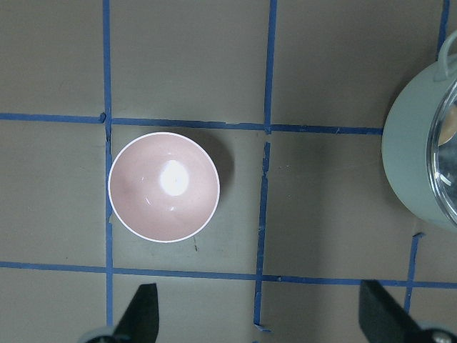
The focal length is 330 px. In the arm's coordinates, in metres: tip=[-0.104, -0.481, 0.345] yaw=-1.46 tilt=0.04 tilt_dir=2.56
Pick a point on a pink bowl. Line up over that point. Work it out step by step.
Pink bowl: pixel (164, 187)
Going straight down, the gripper lands at: (244, 179)
Error right in the image: about -0.123 m
Error up in the image: about -0.010 m
Image right, in the arm's axes = (cos(yaw), sin(yaw)) = (cos(-1.46), sin(-1.46)) = (0.111, -0.994)
Image up, in the arm's axes = (-sin(yaw), cos(yaw)) = (0.994, 0.111)
Move = error right * image right + error up * image up = -0.123 * (0.111, -0.994) + (-0.010) * (0.994, 0.111) = (-0.024, 0.121) m
Goal = tip + move = (-0.104, -0.481) + (-0.024, 0.121) = (-0.128, -0.360) m
Length of the move = sqrt((-0.024)^2 + 0.121^2) = 0.123 m
Lined up before the move (within 0.02 m)? 0.123 >= 0.02, so no
